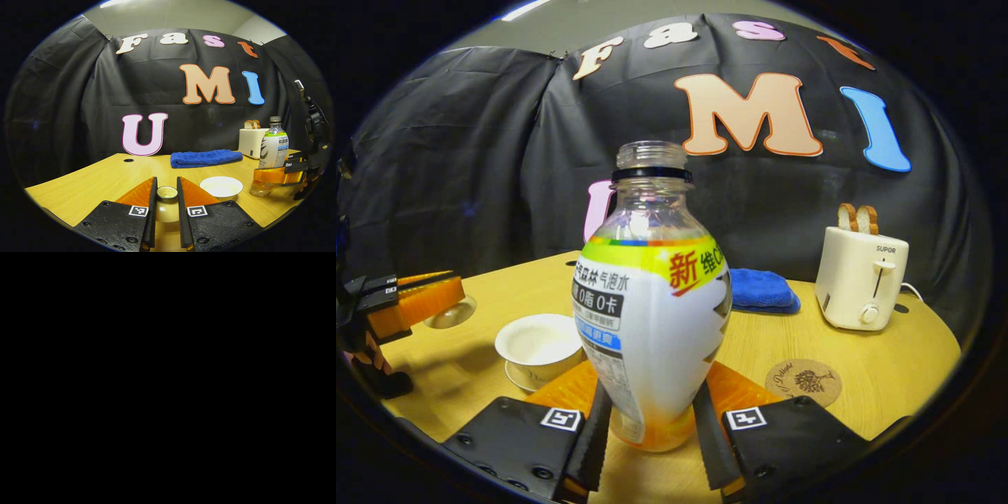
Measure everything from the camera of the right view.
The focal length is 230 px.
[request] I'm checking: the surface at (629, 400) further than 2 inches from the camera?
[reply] yes
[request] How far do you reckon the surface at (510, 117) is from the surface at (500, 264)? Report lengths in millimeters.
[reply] 654 millimeters
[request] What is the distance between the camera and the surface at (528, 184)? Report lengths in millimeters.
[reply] 714 millimeters
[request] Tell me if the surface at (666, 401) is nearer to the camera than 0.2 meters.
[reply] yes
